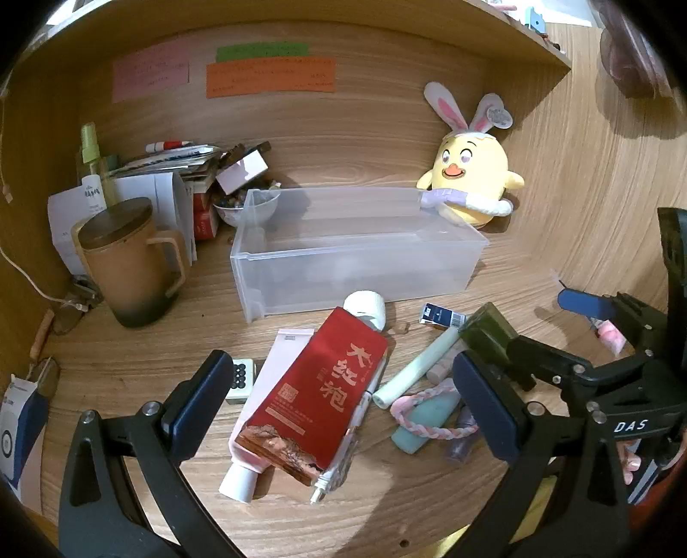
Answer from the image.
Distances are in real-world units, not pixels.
the point at (x=295, y=327) to the point at (x=416, y=181) straight line: 40.8 cm
camera depth of the point at (x=369, y=150): 44.2 cm
spatial distance the point at (x=409, y=484) to the point at (x=557, y=218): 43.9 cm
